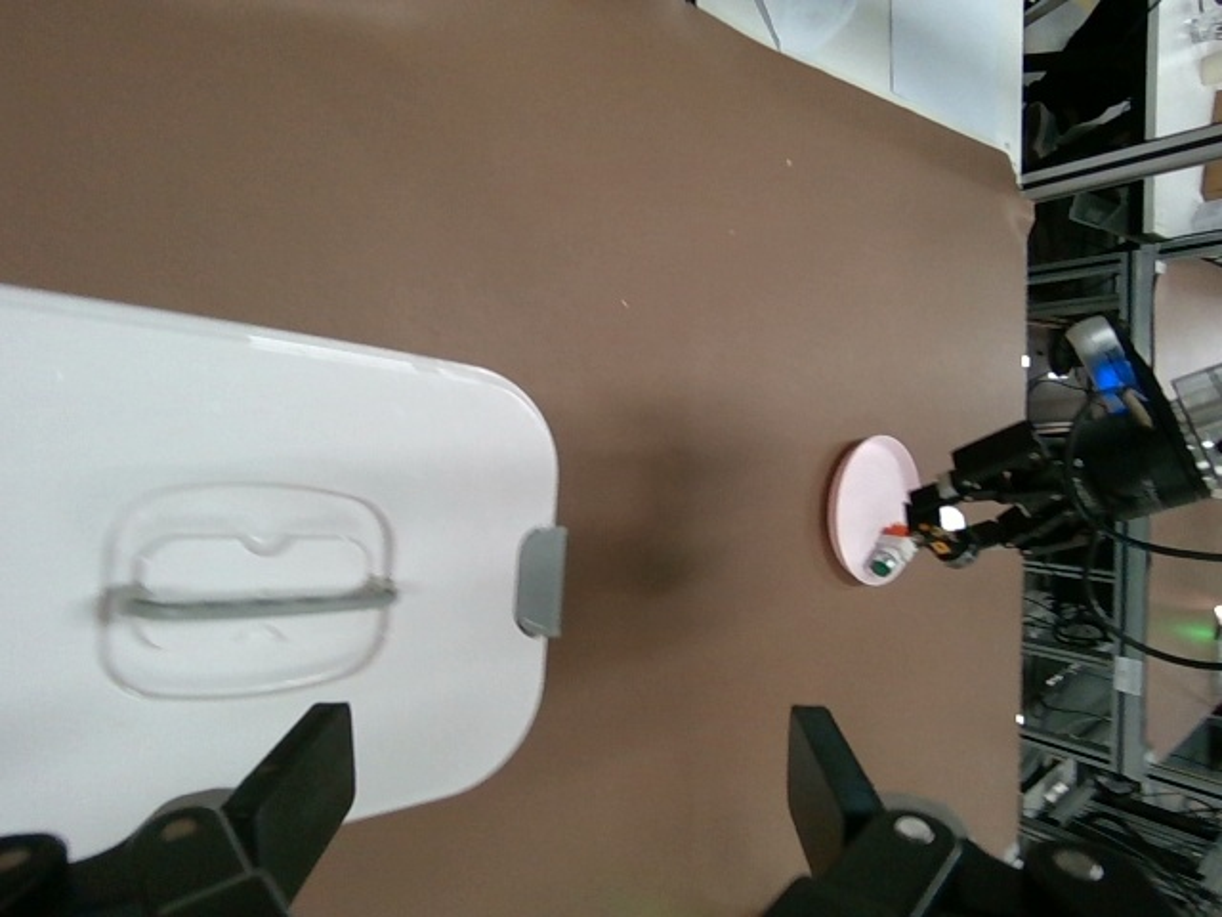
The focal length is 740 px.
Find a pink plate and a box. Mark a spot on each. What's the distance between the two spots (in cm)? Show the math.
Pink plate: pixel (860, 488), depth ≈ 87.1 cm
Box: pixel (251, 574), depth ≈ 33.4 cm
Difference in the image plane ≈ 45.3 cm
Depth difference = 87.1 - 33.4 = 53.7 cm
Distance = sqrt(difference in the image plane^2 + depth difference^2) = sqrt(45.3^2 + 53.7^2) = 70.3 cm
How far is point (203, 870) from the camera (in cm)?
9.5
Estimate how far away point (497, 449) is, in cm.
41.3
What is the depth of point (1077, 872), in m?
0.094
